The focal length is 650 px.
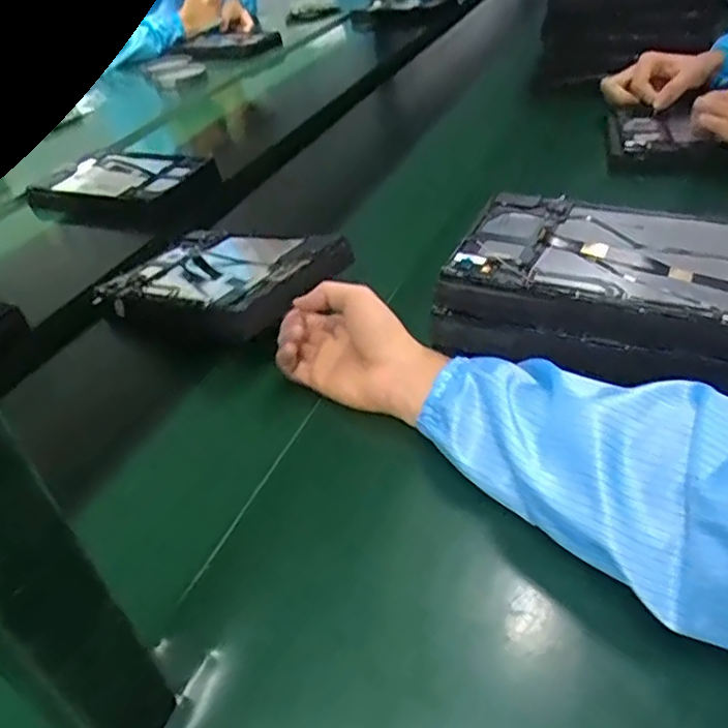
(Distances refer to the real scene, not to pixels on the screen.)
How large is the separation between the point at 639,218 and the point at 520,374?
0.176 metres

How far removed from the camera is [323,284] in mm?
523

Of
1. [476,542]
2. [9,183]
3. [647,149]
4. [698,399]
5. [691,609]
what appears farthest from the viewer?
[9,183]

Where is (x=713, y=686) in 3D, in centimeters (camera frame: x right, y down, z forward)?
(18.1, 16.7, 33.7)

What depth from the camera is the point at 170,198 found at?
90.0cm

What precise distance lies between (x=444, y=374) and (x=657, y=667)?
220mm

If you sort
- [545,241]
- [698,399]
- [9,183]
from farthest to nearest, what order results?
[9,183]
[545,241]
[698,399]

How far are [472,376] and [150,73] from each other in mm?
1302

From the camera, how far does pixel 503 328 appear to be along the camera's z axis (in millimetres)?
477

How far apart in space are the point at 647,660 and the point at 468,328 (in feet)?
0.801

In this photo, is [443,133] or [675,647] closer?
[675,647]

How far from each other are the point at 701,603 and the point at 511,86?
1040 millimetres

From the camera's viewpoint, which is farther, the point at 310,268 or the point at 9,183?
the point at 9,183

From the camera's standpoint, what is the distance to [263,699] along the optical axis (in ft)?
1.151

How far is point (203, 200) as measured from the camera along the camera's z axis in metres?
0.931

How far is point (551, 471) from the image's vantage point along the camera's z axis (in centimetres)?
38.7

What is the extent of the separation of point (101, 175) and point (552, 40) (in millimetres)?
743

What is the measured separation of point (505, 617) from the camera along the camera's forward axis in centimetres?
37.2

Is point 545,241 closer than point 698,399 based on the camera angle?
No

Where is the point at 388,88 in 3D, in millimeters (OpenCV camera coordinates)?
(97, -1103, 2594)

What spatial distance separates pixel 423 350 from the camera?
493mm

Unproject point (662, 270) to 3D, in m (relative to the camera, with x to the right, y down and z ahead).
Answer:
(0.213, -0.067, 0.462)

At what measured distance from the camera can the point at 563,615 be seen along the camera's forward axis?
0.368 m
